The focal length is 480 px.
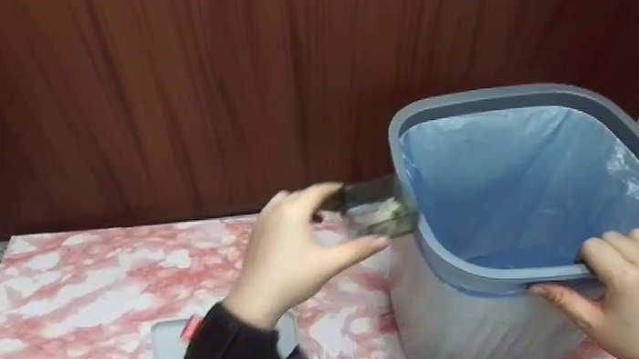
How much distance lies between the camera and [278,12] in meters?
0.651

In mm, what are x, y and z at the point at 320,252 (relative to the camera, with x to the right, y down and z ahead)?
(1, 56, 363)

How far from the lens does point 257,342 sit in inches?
13.41

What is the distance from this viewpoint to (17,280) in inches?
30.18

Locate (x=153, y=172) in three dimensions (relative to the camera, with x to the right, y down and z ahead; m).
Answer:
(-0.286, -0.012, 0.803)

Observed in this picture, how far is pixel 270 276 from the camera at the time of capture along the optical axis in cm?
35.0

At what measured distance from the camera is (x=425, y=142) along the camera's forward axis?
58.2 centimetres

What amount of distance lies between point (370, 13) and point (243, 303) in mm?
464

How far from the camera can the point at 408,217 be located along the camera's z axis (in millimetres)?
418

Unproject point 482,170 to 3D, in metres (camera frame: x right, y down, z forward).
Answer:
(0.195, -0.009, 0.607)

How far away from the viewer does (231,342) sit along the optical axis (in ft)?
1.057

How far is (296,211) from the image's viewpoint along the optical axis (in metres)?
0.373

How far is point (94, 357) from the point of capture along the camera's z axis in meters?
0.662
